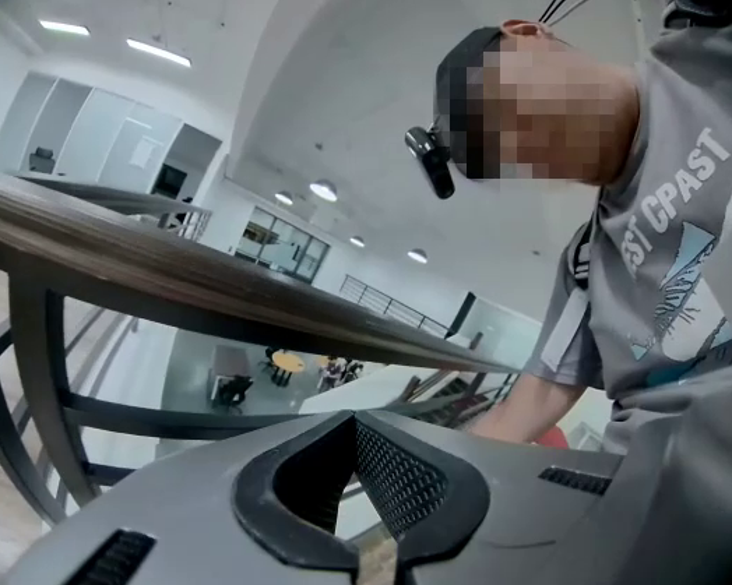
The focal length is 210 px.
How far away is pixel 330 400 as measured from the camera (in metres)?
2.878

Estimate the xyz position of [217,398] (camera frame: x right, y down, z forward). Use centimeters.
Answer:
(-358.7, 252.8, 405.6)

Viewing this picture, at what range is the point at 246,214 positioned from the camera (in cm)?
727.8

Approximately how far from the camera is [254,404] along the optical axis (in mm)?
4816

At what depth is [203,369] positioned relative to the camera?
191.72 inches

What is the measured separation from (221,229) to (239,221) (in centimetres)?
76.0

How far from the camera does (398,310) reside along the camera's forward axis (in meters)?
8.214

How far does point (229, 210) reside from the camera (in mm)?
6852

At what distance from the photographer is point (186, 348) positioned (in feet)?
17.097

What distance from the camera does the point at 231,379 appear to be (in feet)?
12.732

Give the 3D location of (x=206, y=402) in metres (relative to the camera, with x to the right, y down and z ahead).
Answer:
(-3.825, 2.601, 3.890)

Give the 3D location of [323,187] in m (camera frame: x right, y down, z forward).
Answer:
(-0.797, -2.038, 3.868)

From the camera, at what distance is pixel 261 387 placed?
559.6 centimetres
